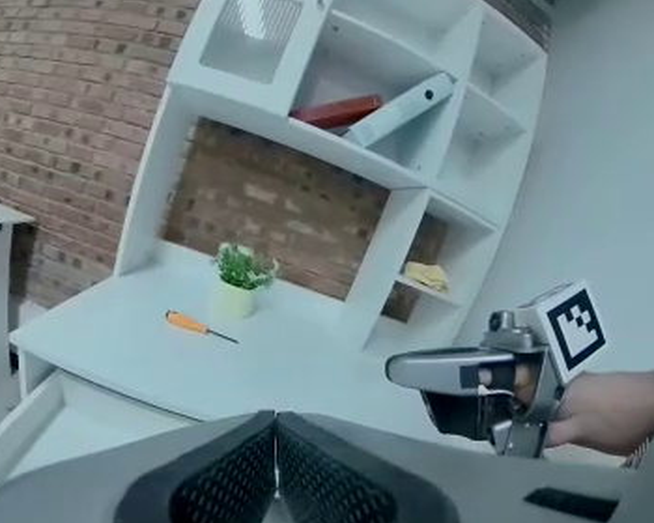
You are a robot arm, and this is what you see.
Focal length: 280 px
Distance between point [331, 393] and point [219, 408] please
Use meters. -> 0.253 m.
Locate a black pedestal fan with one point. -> Not found.
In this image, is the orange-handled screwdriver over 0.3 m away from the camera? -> Yes.
